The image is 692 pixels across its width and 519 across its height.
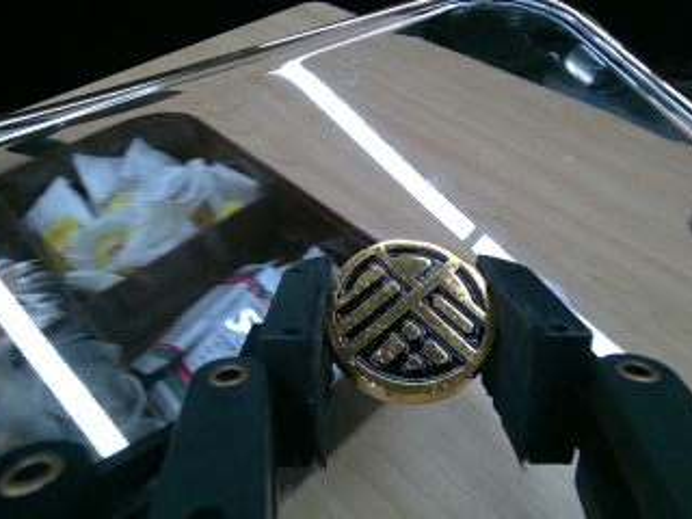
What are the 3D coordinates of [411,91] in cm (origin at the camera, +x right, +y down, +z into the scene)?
(6.5, -16.4, 45.7)

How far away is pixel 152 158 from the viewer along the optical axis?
1.098 ft

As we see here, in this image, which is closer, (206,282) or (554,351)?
(554,351)

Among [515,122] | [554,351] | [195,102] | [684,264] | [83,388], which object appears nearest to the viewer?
[554,351]

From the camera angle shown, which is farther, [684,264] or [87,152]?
[87,152]

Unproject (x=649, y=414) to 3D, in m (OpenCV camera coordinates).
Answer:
(0.038, 0.019, 0.057)

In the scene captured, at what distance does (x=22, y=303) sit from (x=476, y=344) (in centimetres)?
25.1

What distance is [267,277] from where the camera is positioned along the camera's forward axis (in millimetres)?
234

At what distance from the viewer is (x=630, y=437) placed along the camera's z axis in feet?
0.183

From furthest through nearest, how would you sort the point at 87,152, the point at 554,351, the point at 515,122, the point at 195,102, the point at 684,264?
the point at 195,102 → the point at 515,122 → the point at 87,152 → the point at 684,264 → the point at 554,351

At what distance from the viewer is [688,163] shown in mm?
362

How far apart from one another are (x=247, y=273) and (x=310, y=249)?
56 millimetres

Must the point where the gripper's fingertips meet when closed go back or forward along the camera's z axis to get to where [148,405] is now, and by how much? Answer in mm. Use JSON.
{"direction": "forward", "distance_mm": 89}

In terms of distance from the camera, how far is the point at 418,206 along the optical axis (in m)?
0.347

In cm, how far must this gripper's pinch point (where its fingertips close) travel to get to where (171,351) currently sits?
14.6

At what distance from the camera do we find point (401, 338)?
8.8 centimetres

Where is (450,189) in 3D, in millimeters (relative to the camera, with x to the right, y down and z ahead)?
(81, -54, 358)

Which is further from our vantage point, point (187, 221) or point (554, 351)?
point (187, 221)

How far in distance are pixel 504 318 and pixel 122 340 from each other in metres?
0.196

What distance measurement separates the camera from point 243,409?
0.200 ft

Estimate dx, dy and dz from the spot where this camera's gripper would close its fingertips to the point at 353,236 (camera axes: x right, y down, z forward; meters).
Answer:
(-0.009, -0.019, 0.139)

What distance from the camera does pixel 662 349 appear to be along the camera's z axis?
0.257 meters

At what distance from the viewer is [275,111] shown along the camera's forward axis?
0.446 meters

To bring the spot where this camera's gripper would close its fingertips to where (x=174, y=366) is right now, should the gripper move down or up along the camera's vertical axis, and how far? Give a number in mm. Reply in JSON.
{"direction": "down", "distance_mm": 42}

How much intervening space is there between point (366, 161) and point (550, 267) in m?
0.168

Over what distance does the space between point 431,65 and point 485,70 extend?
0.183 ft
